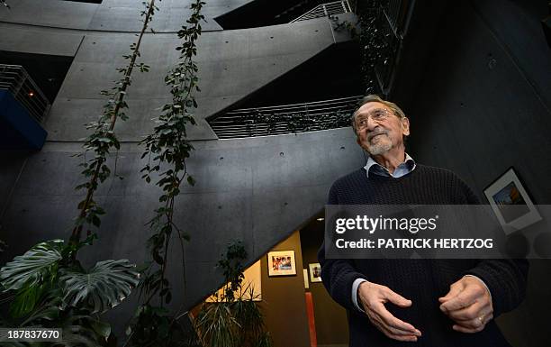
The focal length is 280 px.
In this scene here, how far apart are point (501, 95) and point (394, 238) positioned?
231 centimetres

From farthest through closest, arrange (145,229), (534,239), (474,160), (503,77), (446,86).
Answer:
1. (145,229)
2. (446,86)
3. (474,160)
4. (503,77)
5. (534,239)

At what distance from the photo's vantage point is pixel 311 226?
7.53 metres

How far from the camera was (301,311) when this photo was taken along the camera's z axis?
5391 mm

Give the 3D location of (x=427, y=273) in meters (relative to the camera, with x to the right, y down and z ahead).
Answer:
(0.46, 0.31, 0.85)

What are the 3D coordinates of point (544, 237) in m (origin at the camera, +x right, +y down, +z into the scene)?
(1.85, 0.44, 1.93)

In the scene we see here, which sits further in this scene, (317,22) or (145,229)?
(317,22)

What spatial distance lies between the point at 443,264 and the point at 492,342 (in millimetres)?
217

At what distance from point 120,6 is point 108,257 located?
21.3ft

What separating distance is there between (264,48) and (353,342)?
6.81 metres

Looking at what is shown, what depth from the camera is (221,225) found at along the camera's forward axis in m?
4.61

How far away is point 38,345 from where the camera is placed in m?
1.71

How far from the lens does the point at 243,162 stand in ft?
16.8

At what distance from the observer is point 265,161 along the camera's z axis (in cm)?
511

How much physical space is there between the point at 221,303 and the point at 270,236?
1.20 meters

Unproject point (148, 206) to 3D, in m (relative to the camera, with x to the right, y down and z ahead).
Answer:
(-2.13, 0.56, 4.66)

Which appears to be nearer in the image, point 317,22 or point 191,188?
point 191,188

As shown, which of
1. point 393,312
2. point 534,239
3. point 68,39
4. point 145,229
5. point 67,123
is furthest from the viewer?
point 68,39

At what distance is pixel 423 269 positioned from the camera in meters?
0.86

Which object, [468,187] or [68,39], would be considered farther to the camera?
[68,39]

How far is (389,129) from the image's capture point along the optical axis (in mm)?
1140

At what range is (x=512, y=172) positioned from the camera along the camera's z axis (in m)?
2.28

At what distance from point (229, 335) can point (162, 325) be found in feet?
3.34
